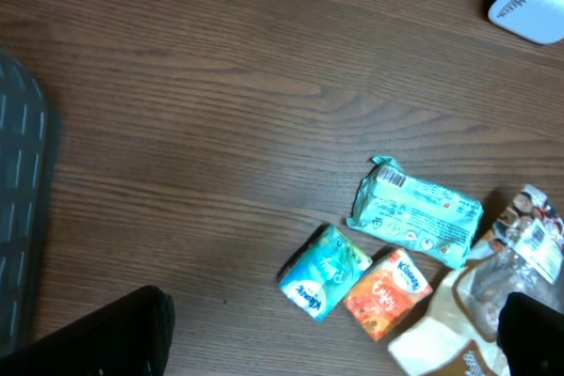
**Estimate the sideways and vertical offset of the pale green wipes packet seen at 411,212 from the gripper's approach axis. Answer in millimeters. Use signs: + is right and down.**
[+74, +96]

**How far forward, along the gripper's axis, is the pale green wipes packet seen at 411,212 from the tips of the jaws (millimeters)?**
214

